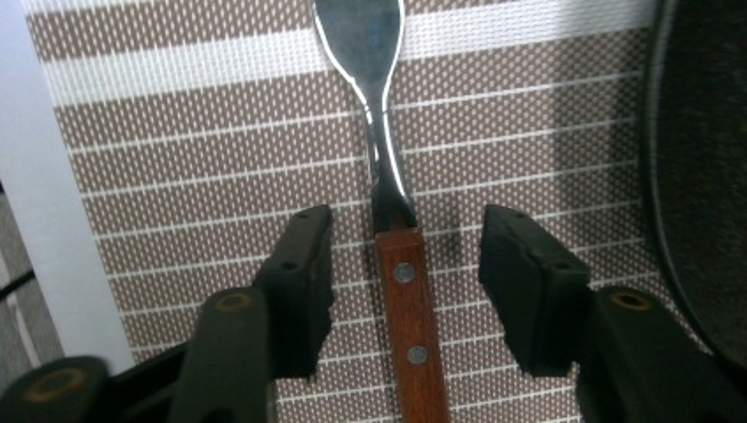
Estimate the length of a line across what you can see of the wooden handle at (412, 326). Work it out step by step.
Actual size ~ 1.2 cm
Opposite edges: (390, 330), (434, 324)
Size in pixels = sqrt((434 - 390)**2 + (330 - 324)**2) = 44 px
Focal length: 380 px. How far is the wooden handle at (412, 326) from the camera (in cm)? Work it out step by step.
Distance from the camera = focal length * actual size / size in pixels = 380 * 1.2 / 44 = 10.4 cm
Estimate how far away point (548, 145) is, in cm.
11.2
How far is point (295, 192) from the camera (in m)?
0.113
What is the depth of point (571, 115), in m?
0.111
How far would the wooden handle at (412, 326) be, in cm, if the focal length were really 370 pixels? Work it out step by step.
Distance from the camera = focal length * actual size / size in pixels = 370 * 1.2 / 44 = 10.1 cm
